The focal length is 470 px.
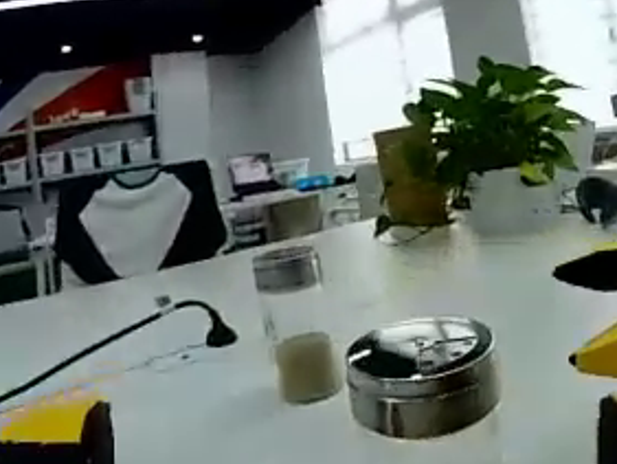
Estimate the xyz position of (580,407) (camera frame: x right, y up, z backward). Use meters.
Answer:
(0.185, -0.127, -0.264)

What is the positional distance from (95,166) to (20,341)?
4437mm

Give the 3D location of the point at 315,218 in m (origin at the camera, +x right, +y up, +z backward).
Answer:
(0.049, 0.098, -3.446)

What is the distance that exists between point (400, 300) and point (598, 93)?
7.237ft

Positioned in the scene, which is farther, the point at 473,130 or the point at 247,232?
the point at 247,232

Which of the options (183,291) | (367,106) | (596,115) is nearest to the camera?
(183,291)

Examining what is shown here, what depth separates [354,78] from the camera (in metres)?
3.972

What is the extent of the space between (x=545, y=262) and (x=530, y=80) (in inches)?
17.15

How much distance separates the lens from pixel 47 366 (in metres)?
0.499

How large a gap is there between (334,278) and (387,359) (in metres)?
0.610

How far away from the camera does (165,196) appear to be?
3.887 feet

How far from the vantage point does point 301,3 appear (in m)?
4.407

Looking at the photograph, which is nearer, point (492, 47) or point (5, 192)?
point (492, 47)

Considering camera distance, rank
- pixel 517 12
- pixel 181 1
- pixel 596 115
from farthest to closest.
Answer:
pixel 181 1, pixel 517 12, pixel 596 115

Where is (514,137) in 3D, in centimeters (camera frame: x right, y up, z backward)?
(41.2, 18.8, -84.7)

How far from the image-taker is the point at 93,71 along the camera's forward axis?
15.625 ft

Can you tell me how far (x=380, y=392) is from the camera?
0.449 ft

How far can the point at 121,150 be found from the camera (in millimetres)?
4678

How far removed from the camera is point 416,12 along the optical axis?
3115 millimetres

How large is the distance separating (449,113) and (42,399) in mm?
869

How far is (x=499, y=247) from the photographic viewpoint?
0.761 m

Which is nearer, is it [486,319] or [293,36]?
[486,319]

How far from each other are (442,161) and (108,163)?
4448mm
